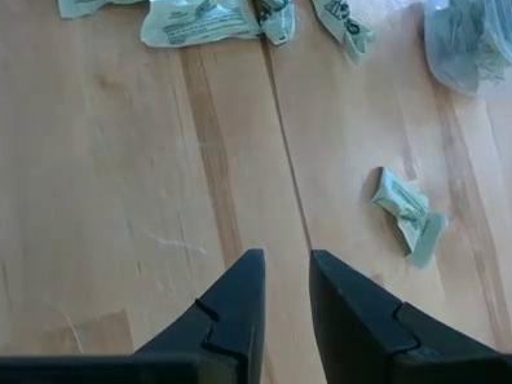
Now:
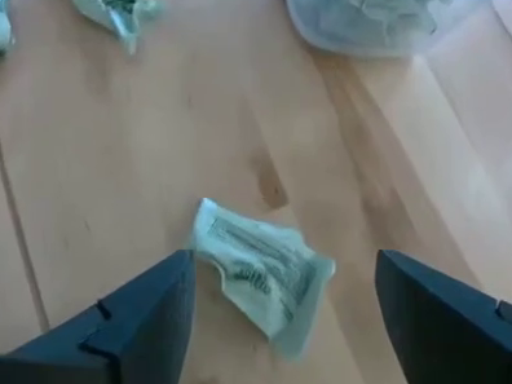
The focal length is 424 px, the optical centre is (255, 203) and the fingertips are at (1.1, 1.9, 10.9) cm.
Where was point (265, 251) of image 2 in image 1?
[414, 205]
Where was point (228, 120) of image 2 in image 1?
[391, 120]
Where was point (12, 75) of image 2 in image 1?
[284, 60]
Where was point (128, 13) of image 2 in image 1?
[353, 34]
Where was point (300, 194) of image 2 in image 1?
[423, 174]
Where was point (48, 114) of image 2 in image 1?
[304, 93]
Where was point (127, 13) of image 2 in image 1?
[351, 34]
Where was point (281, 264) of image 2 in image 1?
[420, 214]
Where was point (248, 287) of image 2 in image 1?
[409, 224]
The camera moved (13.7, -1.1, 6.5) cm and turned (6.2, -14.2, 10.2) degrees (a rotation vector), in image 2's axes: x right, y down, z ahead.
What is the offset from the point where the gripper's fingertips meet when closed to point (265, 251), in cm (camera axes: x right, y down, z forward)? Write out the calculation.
In image 1: (414, 205)
Lens distortion: small
Corrected for the turn = (414, 205) rotated by (-6.2, 14.2, -10.2) degrees = (551, 212)
Parallax in x = 551 - 265 = 286 px
Pixels from centre = 551 - 255 = 296 px
Depth = (focal length × move right - pixels from centre × move ahead) / parallax = (424 × 13.7 - 296 × 6.5) / 286 = (5808.8 - 1924) / 286 = 3884.8 / 286 = 13.6 cm
Right of the camera = (x - centre x) × depth / focal length = (265 - 255) × 13.6 / 424 = 0.3 cm
Down from the camera = (y - centre y) × depth / focal length = (251 - 203) × 13.6 / 424 = 1.5 cm
Offset = (right, down, depth) - fingertips = (0.3, 1.5, 13.6) - (1.1, 1.9, 10.9) = (-0.8, -0.4, 2.7) cm
Is that point where the fingertips would close? no
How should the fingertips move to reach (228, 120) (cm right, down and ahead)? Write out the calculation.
In image 1: (391, 120)
Lens distortion: small
Corrected for the turn = (391, 120) rotated by (-6.2, 14.2, -10.2) degrees = (500, 125)
Parallax in x = 500 - 228 = 272 px
Pixels from centre = 500 - 255 = 245 px
Depth = (focal length × move right - pixels from centre × move ahead) / parallax = (424 × 13.7 - 245 × 6.5) / 272 = (5808.8 - 1592.5) / 272 = 4216.3 / 272 = 15.5 cm
Right of the camera = (x - centre x) × depth / focal length = (228 - 255) × 15.5 / 424 = -1.0 cm
Down from the camera = (y - centre y) × depth / focal length = (120 - 203) × 15.5 / 424 = -3.0 cm
Offset = (right, down, depth) - fingertips = (-1.0, -3.0, 15.5) - (1.1, 1.9, 10.9) = (-2.1, -4.9, 4.6) cm
Is that point where the fingertips would close? no
